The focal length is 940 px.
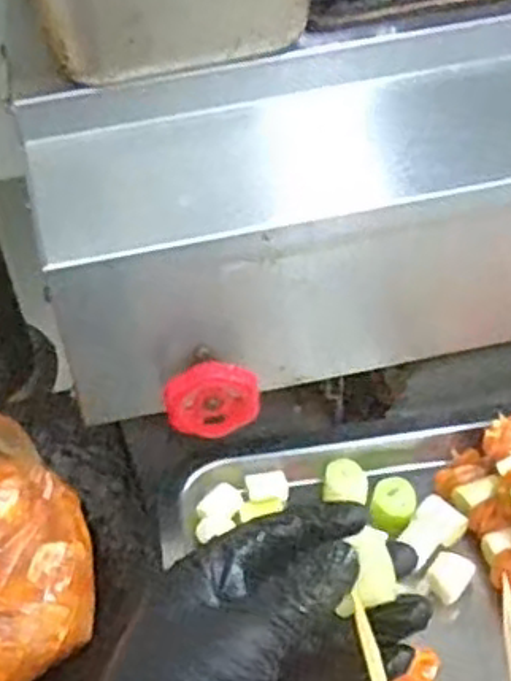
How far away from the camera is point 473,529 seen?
501 millimetres

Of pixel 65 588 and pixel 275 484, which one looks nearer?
pixel 65 588

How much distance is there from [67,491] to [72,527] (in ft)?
0.067

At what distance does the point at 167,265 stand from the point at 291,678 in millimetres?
196

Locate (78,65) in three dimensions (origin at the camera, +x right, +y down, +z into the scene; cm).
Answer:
(-7.9, -12.1, 42.1)

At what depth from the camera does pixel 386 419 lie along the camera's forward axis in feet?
1.884

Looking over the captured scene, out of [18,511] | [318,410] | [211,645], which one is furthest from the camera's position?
[318,410]

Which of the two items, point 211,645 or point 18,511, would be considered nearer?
point 211,645

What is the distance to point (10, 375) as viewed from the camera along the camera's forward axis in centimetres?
60.0

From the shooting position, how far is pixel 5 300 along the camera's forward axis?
579 mm

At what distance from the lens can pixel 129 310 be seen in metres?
0.458

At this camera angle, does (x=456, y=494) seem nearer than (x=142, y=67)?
No

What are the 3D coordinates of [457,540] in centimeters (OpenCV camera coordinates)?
(10.8, 10.7, 50.1)

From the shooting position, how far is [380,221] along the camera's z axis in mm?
450

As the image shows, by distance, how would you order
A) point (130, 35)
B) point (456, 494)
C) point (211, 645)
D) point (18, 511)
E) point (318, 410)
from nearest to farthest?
1. point (211, 645)
2. point (130, 35)
3. point (18, 511)
4. point (456, 494)
5. point (318, 410)

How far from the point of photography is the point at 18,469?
465 mm

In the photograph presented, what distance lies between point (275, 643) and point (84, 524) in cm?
18.1

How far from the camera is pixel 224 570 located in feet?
1.197

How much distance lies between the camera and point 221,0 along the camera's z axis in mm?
412

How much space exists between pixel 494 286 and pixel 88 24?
29.9 cm

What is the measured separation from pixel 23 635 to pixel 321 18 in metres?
0.325

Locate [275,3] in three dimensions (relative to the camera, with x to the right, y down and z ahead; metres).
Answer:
(0.009, -0.148, 0.422)
